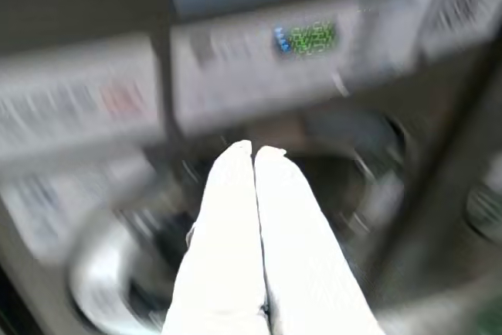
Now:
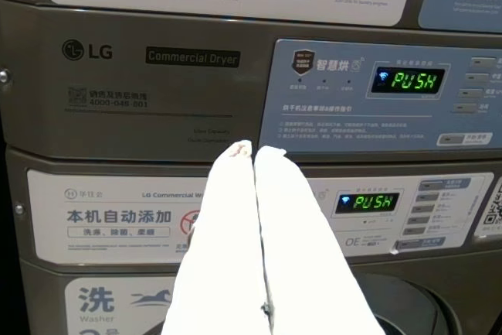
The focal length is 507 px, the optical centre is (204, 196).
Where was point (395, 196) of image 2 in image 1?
[333, 23]
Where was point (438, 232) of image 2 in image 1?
[382, 52]
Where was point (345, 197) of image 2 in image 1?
[280, 36]
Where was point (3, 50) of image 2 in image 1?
out of view
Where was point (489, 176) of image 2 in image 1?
out of view
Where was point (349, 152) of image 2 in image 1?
out of view
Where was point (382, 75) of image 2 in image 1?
out of view
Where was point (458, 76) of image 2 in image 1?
out of view
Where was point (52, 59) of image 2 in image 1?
out of view
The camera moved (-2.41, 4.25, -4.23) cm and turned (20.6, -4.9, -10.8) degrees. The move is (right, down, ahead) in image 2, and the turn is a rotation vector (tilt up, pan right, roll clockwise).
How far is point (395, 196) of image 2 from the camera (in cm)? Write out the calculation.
Match in image 1: (333, 23)
Lens distortion: small
Without the rotation = (333, 23) rotated by (-20.6, 4.9, 10.8) degrees = (386, 239)
Disparity in y = 239 - 196 = 43 px
Pixels from centre = 239 - 196 = 43 px
Depth = (focal length * move down - pixels from centre * move ahead) / disparity = (507 * 4.25 - 43 * (-4.23)) / 43 = (2154.75 - (-181.89)) / 43 = 2336.64 / 43 = 54.3 cm
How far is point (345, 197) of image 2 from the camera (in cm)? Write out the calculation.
Match in image 1: (280, 36)
Lens distortion: small
Without the rotation = (280, 36) rotated by (-20.6, 4.9, 10.8) degrees = (332, 242)
Disparity in y = 242 - 197 = 45 px
Pixels from centre = 242 - 196 = 46 px
Depth = (focal length * move down - pixels from centre * move ahead) / disparity = (507 * 4.25 - 46 * (-4.23)) / 45 = (2154.75 - (-194.58)) / 45 = 2349.33 / 45 = 52.2 cm
